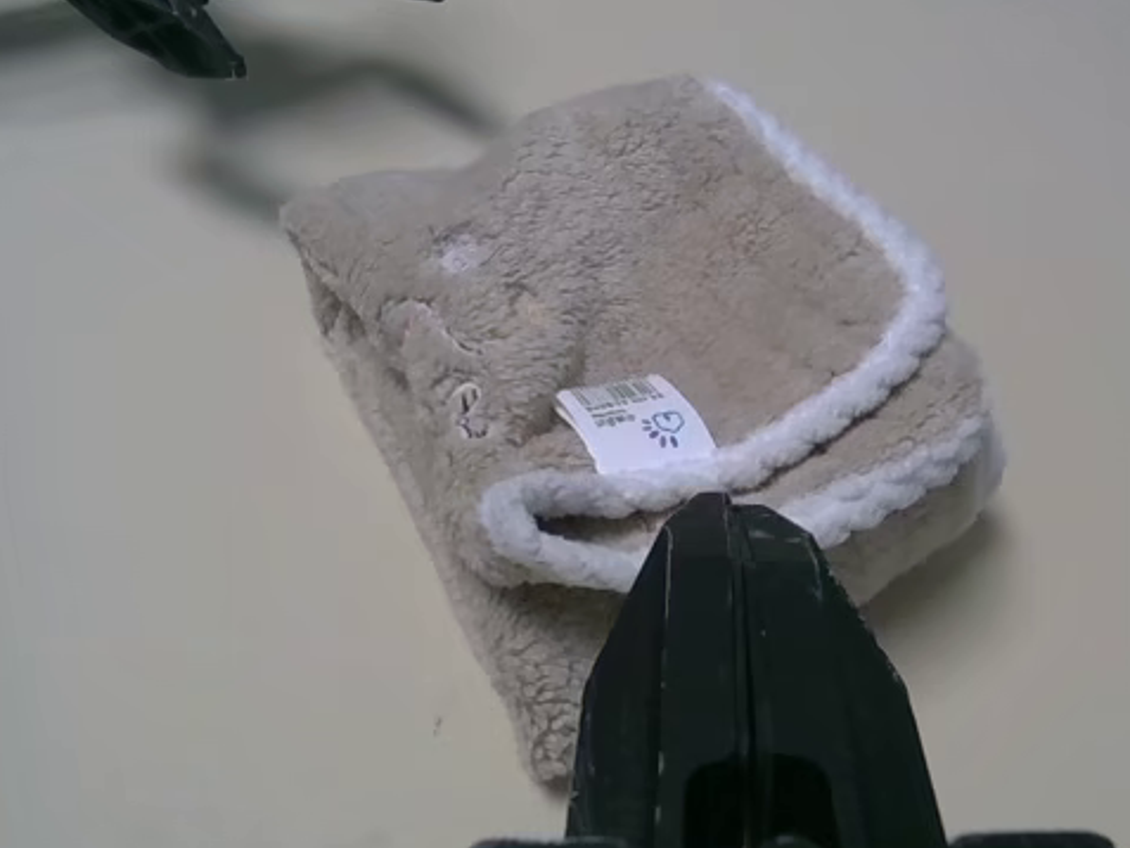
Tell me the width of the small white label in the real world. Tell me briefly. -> The small white label measures 0.025 meters across.
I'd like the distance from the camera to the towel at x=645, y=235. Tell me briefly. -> The towel at x=645, y=235 has a depth from the camera of 0.229 meters.
